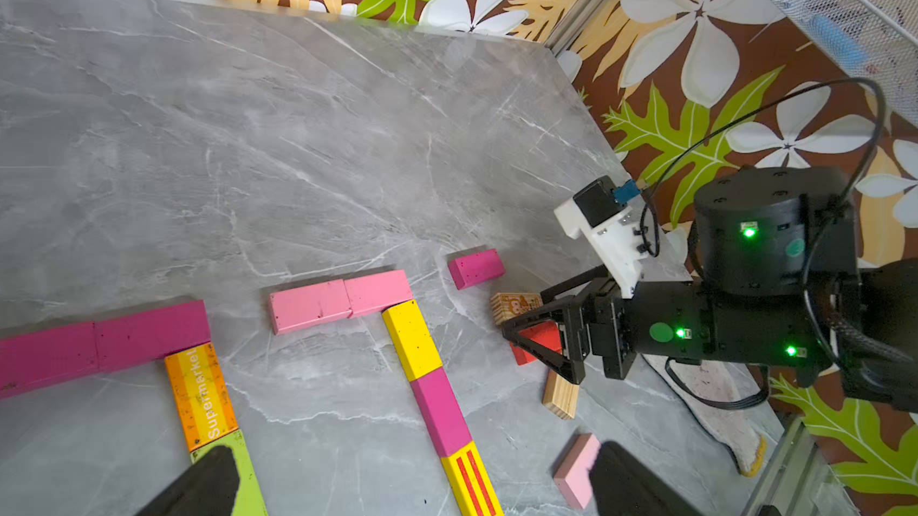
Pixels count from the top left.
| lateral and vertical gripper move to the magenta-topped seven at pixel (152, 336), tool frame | 16.7 cm left, 5.9 cm down |
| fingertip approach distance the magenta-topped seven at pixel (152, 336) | 12.6 cm |
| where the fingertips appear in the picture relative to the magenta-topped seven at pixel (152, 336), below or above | below |
